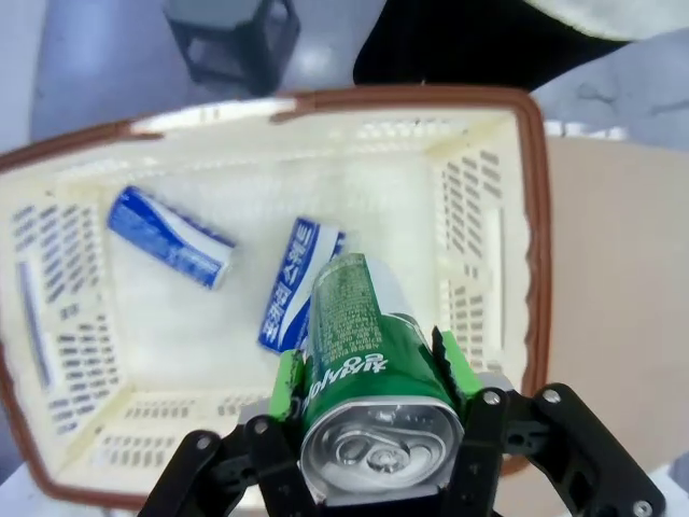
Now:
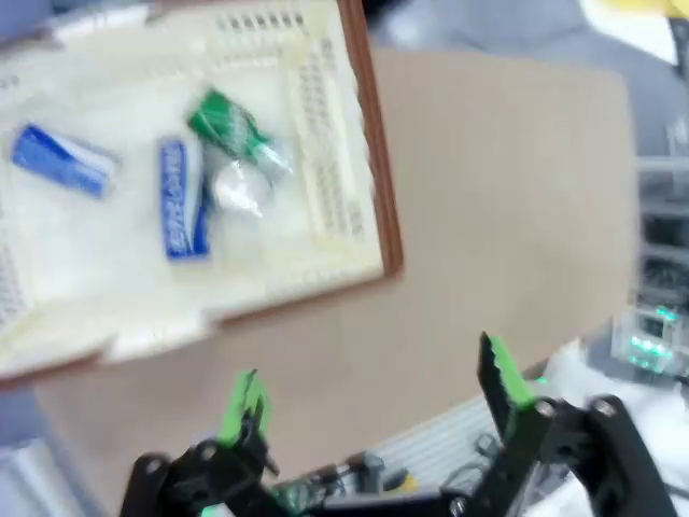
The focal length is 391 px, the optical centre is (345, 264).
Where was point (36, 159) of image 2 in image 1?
[135, 233]
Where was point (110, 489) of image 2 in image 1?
out of view
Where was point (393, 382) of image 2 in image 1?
hidden
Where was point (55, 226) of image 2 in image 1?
[155, 300]
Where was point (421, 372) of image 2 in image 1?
[518, 481]
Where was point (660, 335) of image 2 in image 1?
out of view
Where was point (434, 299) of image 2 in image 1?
hidden
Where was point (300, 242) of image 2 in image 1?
hidden
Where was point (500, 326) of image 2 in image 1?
hidden
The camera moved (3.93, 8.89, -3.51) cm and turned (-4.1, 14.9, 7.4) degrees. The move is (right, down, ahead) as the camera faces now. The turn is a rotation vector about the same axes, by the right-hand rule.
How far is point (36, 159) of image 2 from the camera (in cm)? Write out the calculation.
In image 1: (135, 233)
Lens distortion: too large to triangulate
Depth by eye ≈ 30.4 cm
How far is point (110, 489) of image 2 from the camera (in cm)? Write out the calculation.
In image 1: out of view, so can't triangulate
Depth by eye ≈ 42.5 cm
